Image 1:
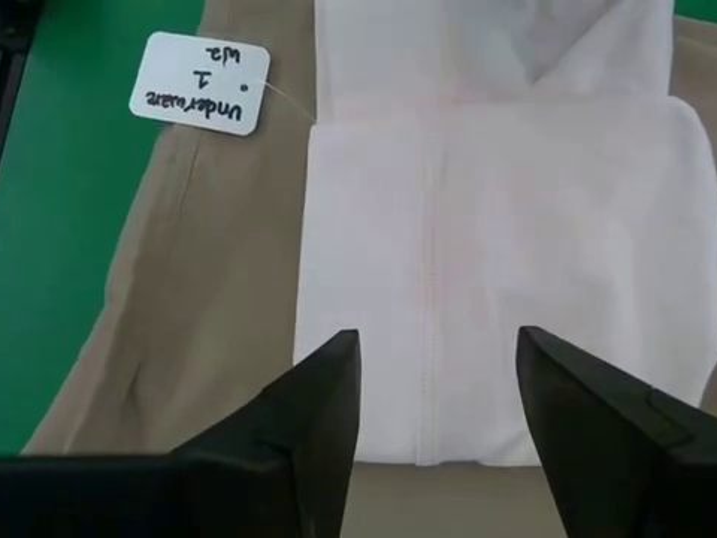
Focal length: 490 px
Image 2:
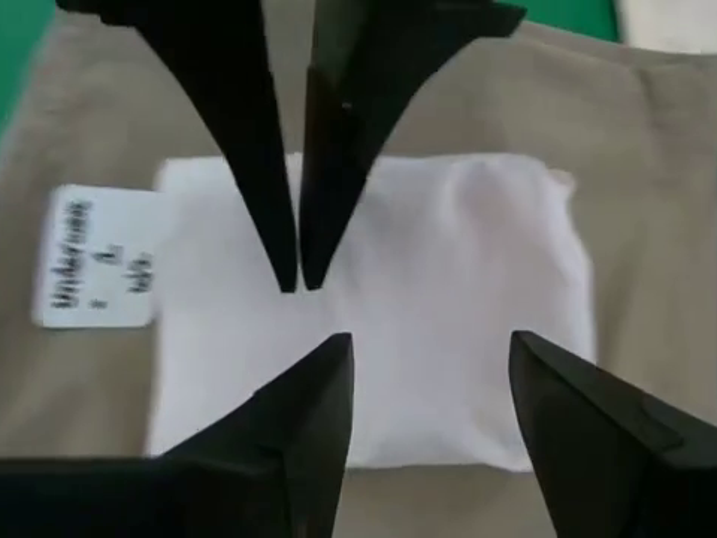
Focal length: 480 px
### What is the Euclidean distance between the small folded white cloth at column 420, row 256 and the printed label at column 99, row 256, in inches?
4.3

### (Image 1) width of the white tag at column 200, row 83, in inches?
1.4

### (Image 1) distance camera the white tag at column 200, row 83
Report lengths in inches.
7.3

